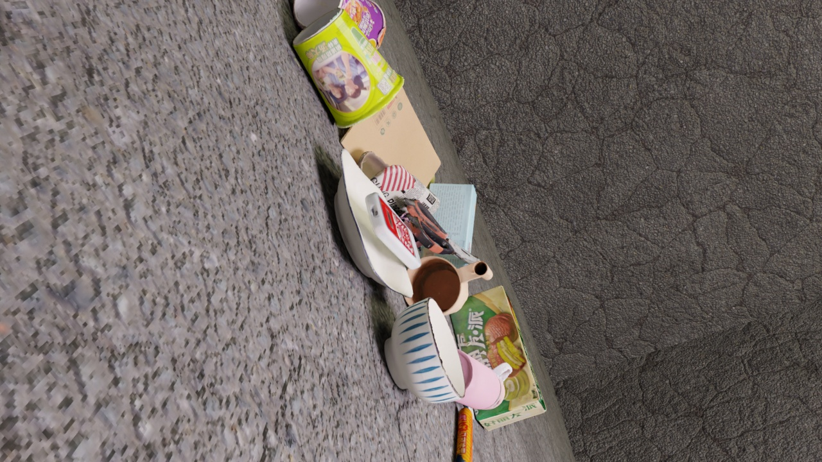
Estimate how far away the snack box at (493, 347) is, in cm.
106.3
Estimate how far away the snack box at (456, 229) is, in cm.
97.6
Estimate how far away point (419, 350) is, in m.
0.627
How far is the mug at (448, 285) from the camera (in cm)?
86.0
